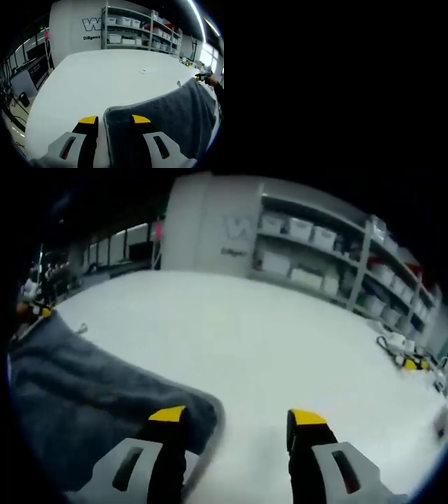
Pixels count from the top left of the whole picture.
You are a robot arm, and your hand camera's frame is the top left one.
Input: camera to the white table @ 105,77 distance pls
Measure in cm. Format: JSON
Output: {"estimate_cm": 27.1}
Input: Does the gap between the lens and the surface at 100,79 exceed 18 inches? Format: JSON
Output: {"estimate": false}
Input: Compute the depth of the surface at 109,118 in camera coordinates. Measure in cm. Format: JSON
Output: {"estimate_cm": 13.3}
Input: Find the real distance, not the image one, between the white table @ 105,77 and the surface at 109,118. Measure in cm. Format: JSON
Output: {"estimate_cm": 16.8}
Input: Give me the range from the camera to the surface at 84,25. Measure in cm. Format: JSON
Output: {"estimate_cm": 163.3}
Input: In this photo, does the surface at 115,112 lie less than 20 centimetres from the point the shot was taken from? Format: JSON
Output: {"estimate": true}
